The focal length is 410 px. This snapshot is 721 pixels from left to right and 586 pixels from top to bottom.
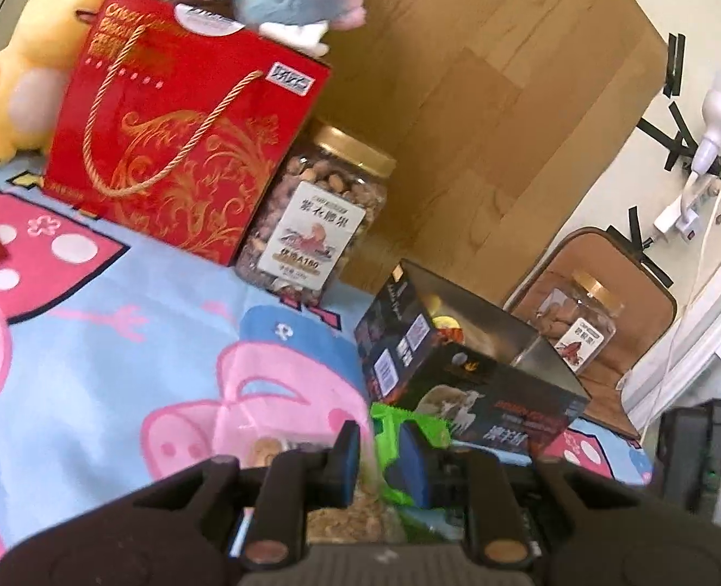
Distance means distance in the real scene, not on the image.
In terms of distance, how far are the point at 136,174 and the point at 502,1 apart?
42.0cm

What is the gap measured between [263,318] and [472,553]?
0.282 metres

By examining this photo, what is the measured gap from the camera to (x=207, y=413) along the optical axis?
0.212m

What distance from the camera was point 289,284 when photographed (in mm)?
363

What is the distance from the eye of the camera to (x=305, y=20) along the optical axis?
270mm

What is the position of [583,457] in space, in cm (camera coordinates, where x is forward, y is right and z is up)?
(41.1, 27.3, -19.7)

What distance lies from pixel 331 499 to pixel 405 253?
0.454m

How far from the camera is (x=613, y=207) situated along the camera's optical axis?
20.19 inches

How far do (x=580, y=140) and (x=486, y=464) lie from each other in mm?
511

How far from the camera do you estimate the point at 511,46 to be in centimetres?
38.6

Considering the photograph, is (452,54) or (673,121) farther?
(673,121)

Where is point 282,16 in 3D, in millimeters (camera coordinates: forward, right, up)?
(262, -64, 220)

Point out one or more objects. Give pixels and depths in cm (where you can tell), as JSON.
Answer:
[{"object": "cartoon pig tablecloth", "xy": [104, 343], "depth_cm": 20.7}, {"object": "yellow plush duck", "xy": [33, 66]}]

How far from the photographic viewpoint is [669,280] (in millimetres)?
589

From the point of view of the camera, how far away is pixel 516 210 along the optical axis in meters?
0.506

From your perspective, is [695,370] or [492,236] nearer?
[492,236]

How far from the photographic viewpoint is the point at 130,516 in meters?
0.059
